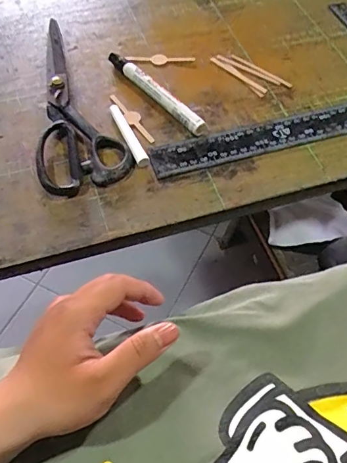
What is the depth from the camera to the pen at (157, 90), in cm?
46.9
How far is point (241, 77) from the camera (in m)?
0.493
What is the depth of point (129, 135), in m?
0.428
